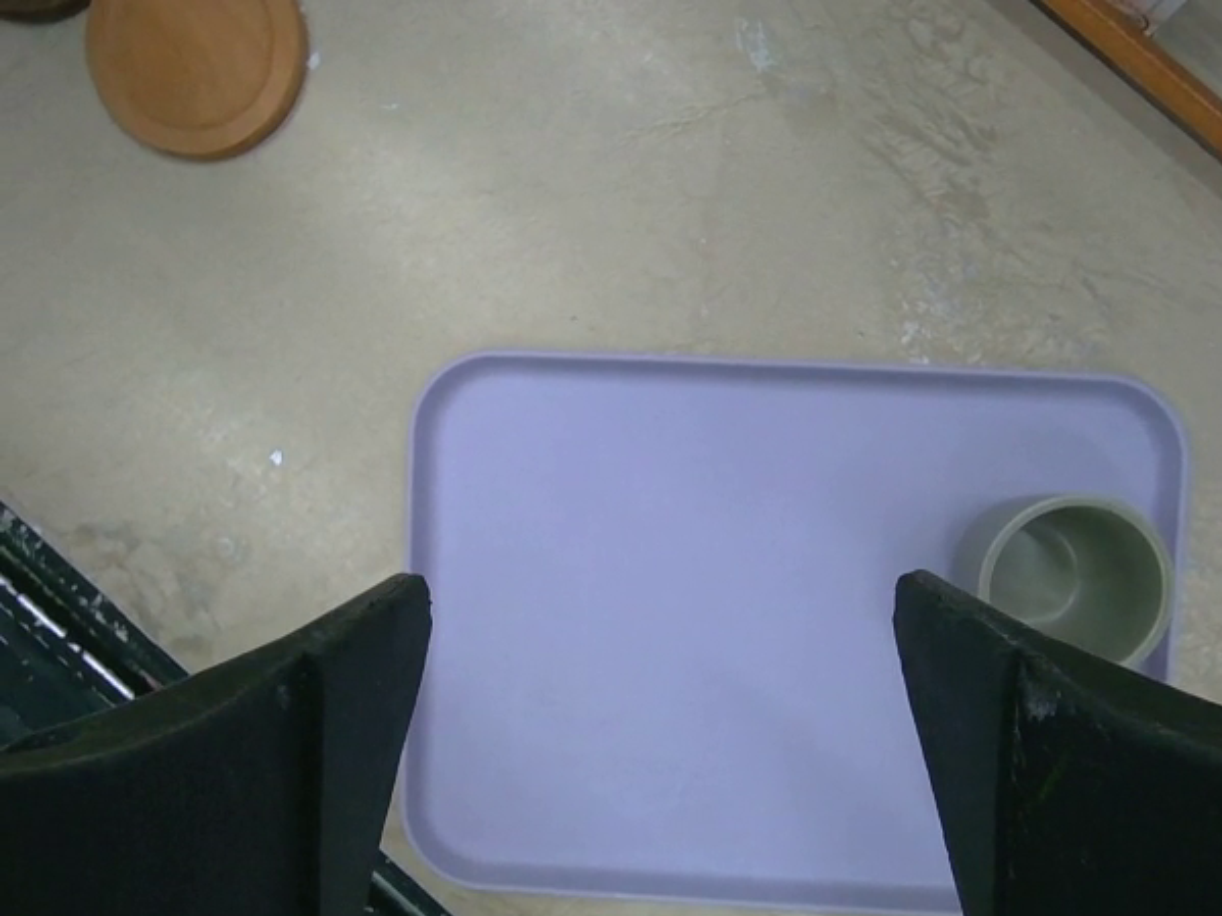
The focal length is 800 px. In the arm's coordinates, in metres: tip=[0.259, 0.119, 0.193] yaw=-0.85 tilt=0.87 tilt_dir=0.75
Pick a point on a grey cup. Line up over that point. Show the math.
Grey cup: at (1072, 566)
Going straight down, the gripper lands at: (680, 529)
Offset right in the image ≈ 0.155 m
Offset up in the image ≈ -0.015 m
Image right, in the arm's axes = (cos(yaw), sin(yaw)) = (cos(-0.85), sin(-0.85)) = (0.660, -0.751)
Image up, in the arm's axes = (-sin(yaw), cos(yaw)) = (0.751, 0.660)
Move = offset right × image right + offset up × image up = 0.155 × (0.660, -0.751) + (-0.015) × (0.751, 0.660) = (0.091, -0.126) m
New position = tip + move = (0.259, 0.119) + (0.091, -0.126) = (0.350, -0.007) m
Distance to move = √(0.091² + (-0.126)²) = 0.155 m
Lined up before moving (within 0.02 m)? 0.155 ≥ 0.02, so no
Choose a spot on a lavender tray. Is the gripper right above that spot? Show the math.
Lavender tray: at (664, 545)
Going straight down, the gripper lands at: (680, 529)
Offset right in the image ≈ -0.007 m
Offset up in the image ≈ -0.006 m
Image right, in the arm's axes = (cos(yaw), sin(yaw)) = (cos(-0.85), sin(-0.85)) = (0.660, -0.751)
Image up, in the arm's axes = (-sin(yaw), cos(yaw)) = (0.751, 0.660)
Move = offset right × image right + offset up × image up = -0.007 × (0.660, -0.751) + (-0.006) × (0.751, 0.660) = (-0.009, 0.001) m
New position = tip + move = (0.259, 0.119) + (-0.009, 0.001) = (0.250, 0.120) m
Distance to move = √((-0.009)² + 0.001²) = 0.009 m
Lined up (within 0.02 m)? 0.009 < 0.02, so yes
